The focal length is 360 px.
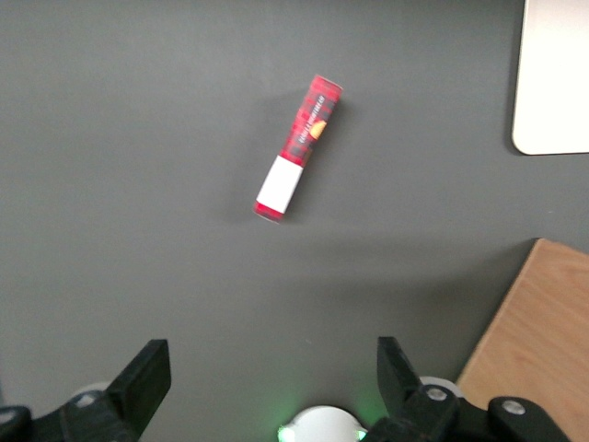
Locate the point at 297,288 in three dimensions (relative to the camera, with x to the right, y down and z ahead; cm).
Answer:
(0.1, 11.6, 66.1)

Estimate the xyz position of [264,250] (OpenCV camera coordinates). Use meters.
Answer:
(-0.059, 0.045, 0.645)

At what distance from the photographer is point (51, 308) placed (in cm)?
68.5

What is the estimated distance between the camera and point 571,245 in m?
0.630

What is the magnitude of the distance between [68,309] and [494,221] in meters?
0.808

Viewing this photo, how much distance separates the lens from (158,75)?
1.895ft

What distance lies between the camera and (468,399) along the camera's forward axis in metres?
0.642

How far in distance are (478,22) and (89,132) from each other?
2.139 ft

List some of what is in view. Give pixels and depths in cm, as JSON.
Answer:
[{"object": "box", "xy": [298, 146], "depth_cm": 50.6}]

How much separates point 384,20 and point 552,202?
41.7cm

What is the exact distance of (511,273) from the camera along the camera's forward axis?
2.114 feet

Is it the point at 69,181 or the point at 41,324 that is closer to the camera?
the point at 69,181

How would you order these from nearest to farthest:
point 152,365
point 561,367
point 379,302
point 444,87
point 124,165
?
point 152,365, point 561,367, point 444,87, point 124,165, point 379,302

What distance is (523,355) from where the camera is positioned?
1.839ft

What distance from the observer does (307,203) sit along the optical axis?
2.040ft

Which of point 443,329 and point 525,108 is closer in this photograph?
point 525,108

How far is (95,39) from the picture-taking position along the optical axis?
56.7cm

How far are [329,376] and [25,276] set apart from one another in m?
0.614
